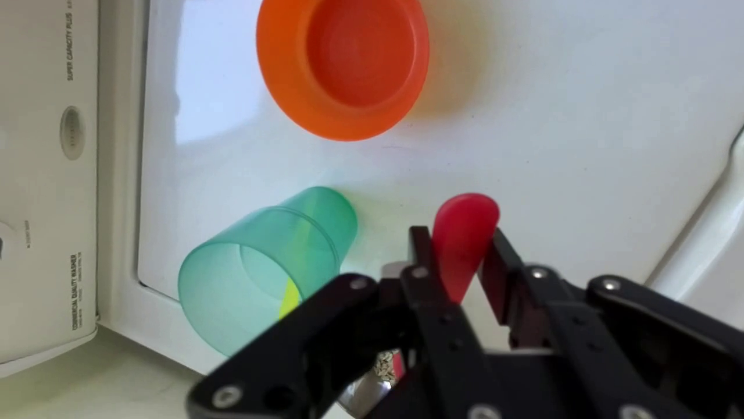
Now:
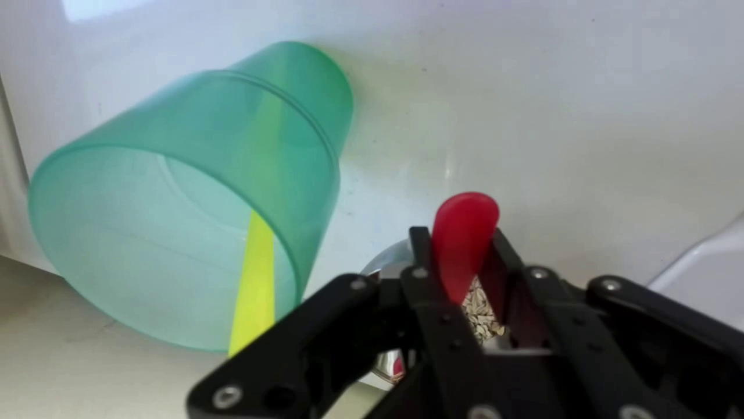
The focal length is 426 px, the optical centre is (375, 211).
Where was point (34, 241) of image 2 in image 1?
[126, 315]
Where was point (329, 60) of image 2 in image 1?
[343, 198]
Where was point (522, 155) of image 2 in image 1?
hidden
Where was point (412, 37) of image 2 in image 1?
[393, 186]
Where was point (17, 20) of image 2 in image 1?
[159, 169]
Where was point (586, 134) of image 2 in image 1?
hidden
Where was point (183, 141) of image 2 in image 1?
[260, 243]
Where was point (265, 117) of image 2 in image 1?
[299, 233]
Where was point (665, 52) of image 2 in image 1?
[544, 199]
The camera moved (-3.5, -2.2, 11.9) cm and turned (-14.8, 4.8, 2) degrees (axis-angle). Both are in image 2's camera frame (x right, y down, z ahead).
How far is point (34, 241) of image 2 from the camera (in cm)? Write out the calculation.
In image 1: (126, 315)
Lens distortion: small
With the camera's turn undone = (126, 315) rotated by (14.8, -4.8, -2) degrees = (87, 215)
Disparity in x = 87 − 34 = 53 px
Pixels from centre = 87 − 375 = -288 px
Depth = (focal length × move right − pixels from centre × move ahead) ÷ disparity = (426 × (-3.5) − (-288) × 11.9) ÷ 53 = (-1491 − (-3427.2)) ÷ 53 = 1936.2 ÷ 53 = 36.5 cm
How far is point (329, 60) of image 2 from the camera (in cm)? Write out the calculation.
In image 1: (343, 198)
Lens distortion: small
With the camera's turn undone = (343, 198) rotated by (14.8, -4.8, -2) degrees = (302, 86)
Disparity in x = 302 − 329 = -27 px
Pixels from centre = 302 − 375 = -73 px
Depth = (focal length × move right − pixels from centre × move ahead) ÷ disparity = (426 × (-3.5) − (-73) × 11.9) ÷ (-27) = (-1491 − (-868.7)) ÷ (-27) = -622.3 ÷ (-27) = 23.0 cm
